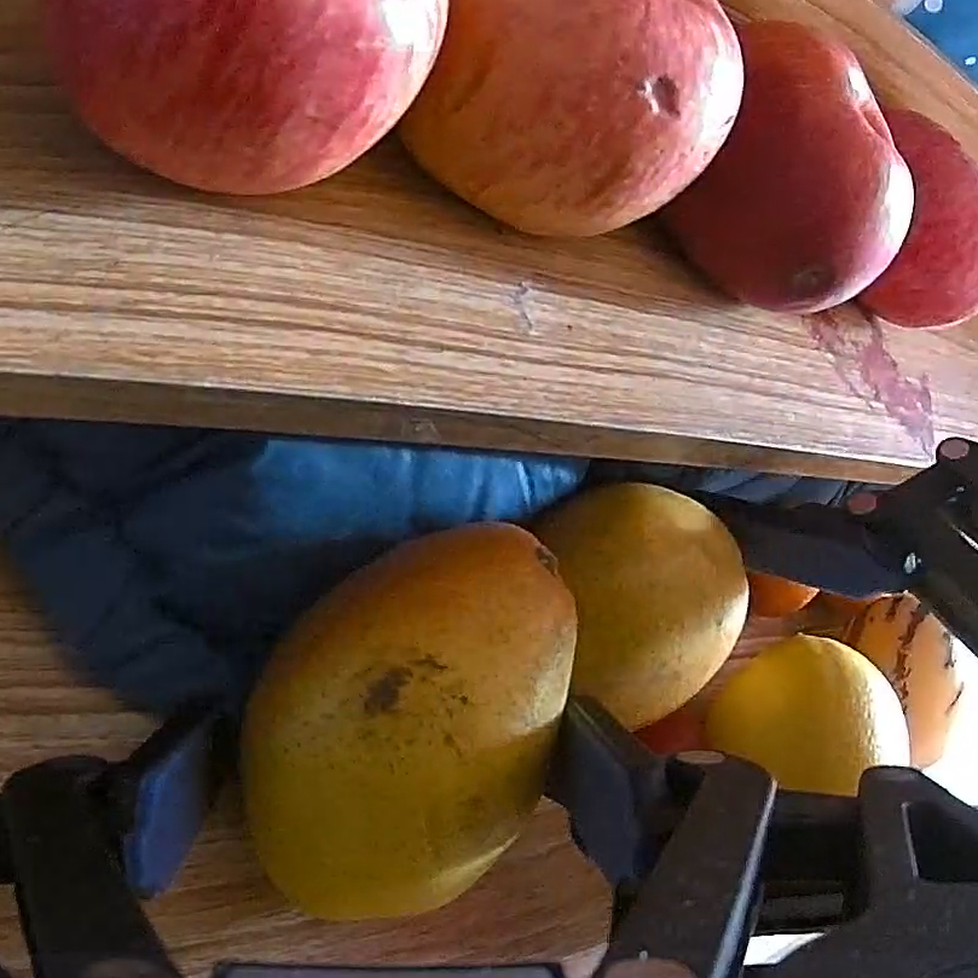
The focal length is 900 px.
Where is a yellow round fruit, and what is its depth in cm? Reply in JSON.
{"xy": [652, 563], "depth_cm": 17.3}
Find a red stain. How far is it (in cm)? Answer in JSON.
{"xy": [846, 334], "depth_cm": 22.6}
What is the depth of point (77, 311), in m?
0.117
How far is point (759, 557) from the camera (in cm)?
19.0
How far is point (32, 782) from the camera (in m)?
0.094
